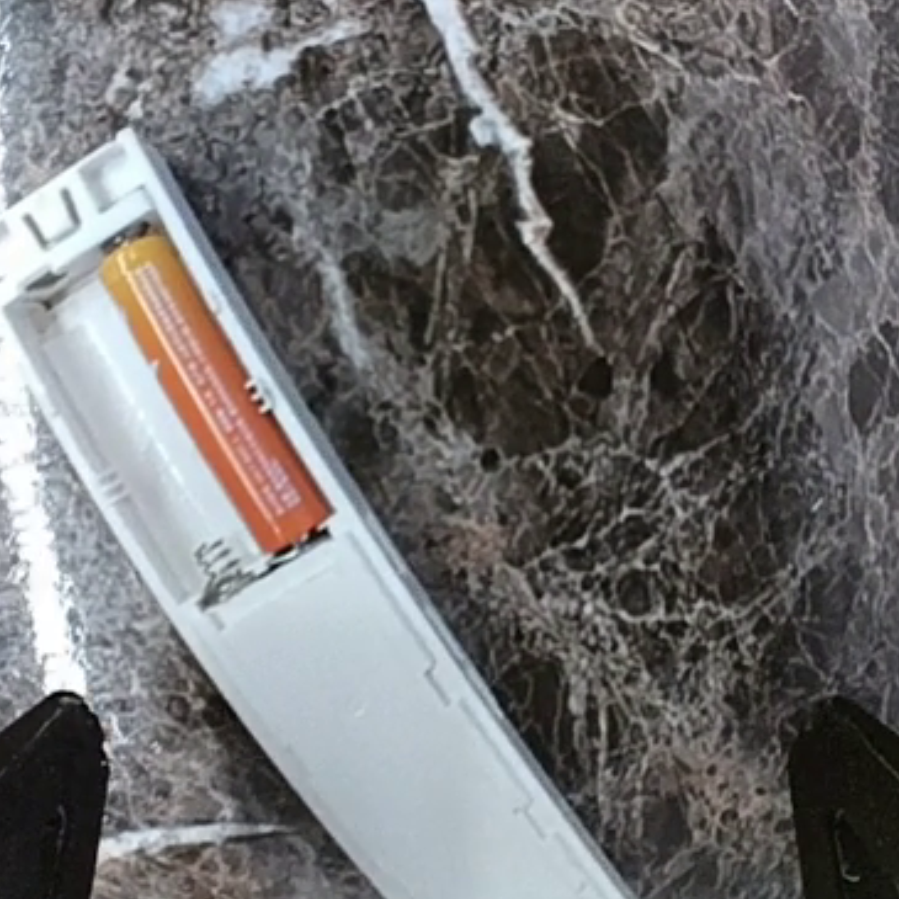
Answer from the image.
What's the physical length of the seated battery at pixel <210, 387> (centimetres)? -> around 4.4 cm
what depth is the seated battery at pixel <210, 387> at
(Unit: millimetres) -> around 102 mm
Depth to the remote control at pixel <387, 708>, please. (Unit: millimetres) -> around 103 mm
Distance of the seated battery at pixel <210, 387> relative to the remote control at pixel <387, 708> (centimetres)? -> around 4.8 cm
